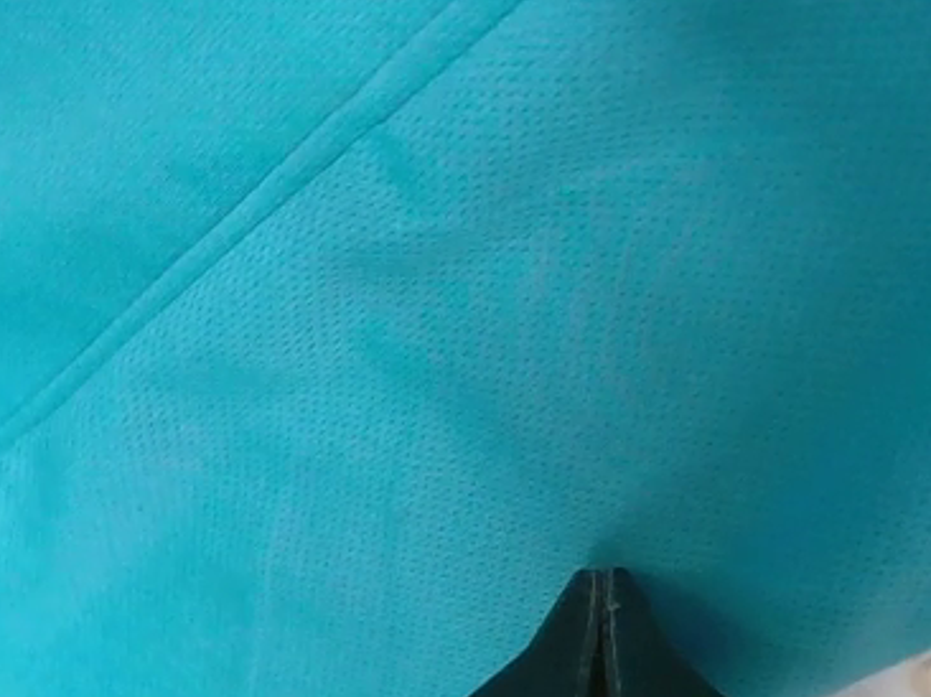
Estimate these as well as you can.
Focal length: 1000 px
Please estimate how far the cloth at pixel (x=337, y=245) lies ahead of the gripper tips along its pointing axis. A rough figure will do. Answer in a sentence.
Only counting the approach direction, the cloth at pixel (x=337, y=245) is forward of the fingertip plane by 0.03m.
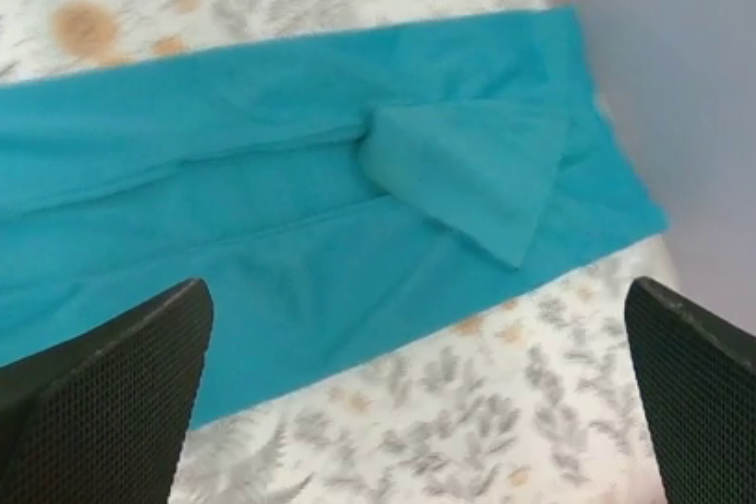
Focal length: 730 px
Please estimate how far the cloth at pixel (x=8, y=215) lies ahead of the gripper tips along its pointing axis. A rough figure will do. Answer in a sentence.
Only counting the approach direction, the cloth at pixel (x=8, y=215) is forward of the fingertip plane by 0.18m.
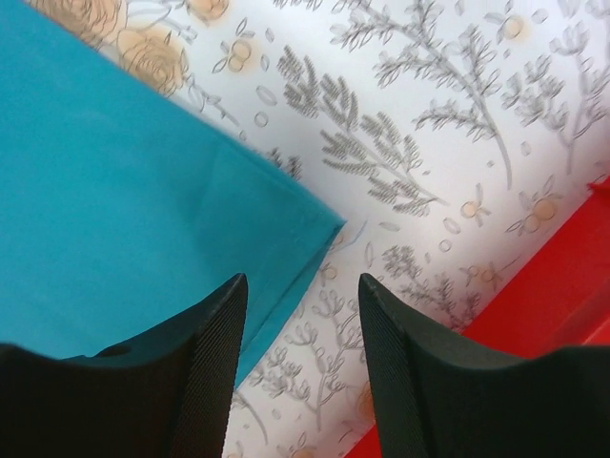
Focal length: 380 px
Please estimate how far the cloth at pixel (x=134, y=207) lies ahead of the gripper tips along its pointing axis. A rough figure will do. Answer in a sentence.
Only counting the approach direction, the cloth at pixel (x=134, y=207) is forward of the fingertip plane by 0.05m.
